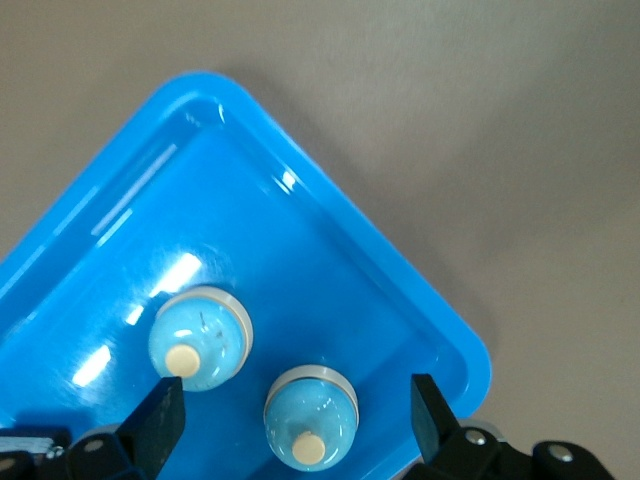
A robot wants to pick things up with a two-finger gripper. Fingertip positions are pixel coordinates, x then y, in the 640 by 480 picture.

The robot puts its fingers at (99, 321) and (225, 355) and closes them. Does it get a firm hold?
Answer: No

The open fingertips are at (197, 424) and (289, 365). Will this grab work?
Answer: No

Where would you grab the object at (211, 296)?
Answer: [[150, 294], [255, 374]]

